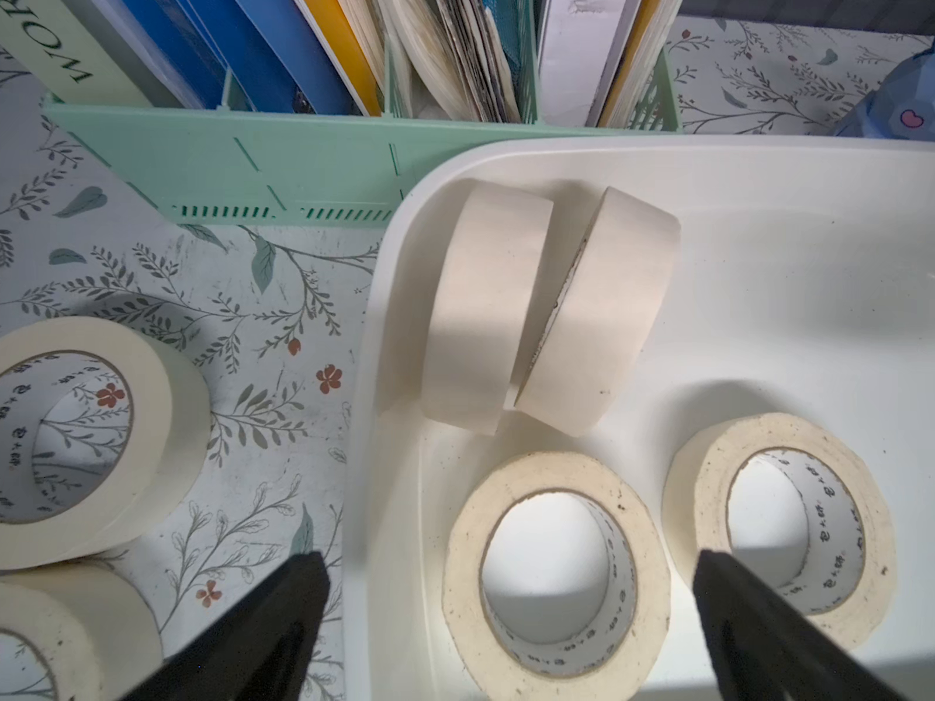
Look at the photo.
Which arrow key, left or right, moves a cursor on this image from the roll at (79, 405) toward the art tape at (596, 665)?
Right.
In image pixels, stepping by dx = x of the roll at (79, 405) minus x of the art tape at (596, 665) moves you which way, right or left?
Left.
